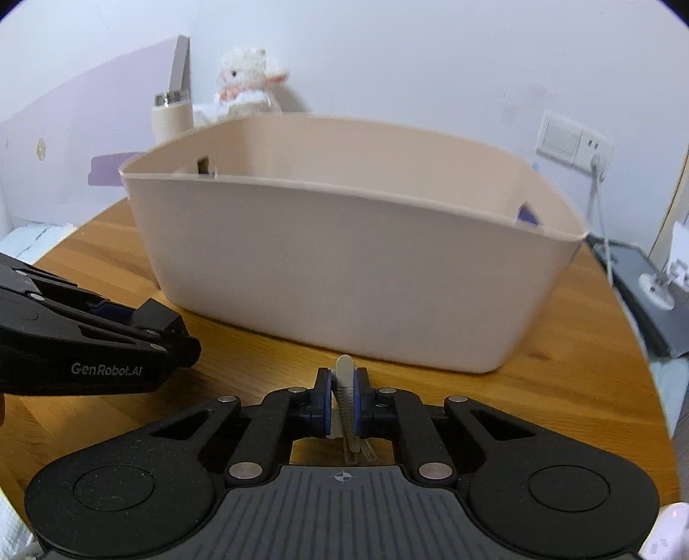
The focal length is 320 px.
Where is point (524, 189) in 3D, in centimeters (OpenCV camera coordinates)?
(15.3, -9.5, 22.8)

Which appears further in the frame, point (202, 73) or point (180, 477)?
point (202, 73)

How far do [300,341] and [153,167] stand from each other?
0.171 meters

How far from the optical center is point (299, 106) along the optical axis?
0.568 meters

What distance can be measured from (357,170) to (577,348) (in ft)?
0.882

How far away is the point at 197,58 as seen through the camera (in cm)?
52.5

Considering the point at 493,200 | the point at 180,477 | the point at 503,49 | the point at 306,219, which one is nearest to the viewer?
the point at 180,477

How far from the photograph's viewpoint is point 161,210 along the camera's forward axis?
15.2cm

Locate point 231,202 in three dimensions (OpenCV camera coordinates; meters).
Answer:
(-0.050, -0.046, 0.137)

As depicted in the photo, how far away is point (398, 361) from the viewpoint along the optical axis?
196 millimetres

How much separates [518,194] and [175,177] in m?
0.258

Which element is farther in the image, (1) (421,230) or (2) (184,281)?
(2) (184,281)

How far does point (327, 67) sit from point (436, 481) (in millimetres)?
663

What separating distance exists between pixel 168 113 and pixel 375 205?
16.09 inches

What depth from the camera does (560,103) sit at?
0.408m

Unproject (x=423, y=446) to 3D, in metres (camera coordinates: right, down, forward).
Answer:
(0.018, 0.032, 0.065)

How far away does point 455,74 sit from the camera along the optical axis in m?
0.448

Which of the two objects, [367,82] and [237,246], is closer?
[237,246]

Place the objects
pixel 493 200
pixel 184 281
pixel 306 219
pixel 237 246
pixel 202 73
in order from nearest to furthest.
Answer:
pixel 306 219 < pixel 237 246 < pixel 184 281 < pixel 493 200 < pixel 202 73

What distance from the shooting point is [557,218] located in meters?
0.169

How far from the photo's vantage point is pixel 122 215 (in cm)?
35.8

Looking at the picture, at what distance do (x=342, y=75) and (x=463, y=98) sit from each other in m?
0.232

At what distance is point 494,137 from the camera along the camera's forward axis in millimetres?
501
